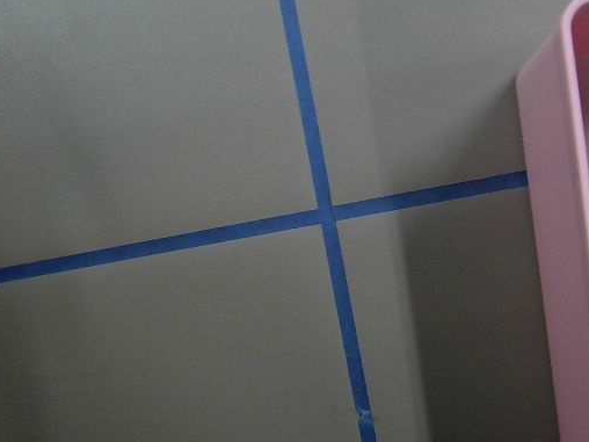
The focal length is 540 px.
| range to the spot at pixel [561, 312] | 0.294m |
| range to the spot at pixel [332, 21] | 0.346m |
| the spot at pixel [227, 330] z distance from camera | 0.364m |
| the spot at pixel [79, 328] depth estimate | 0.376m |
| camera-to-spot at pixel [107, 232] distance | 0.370m |
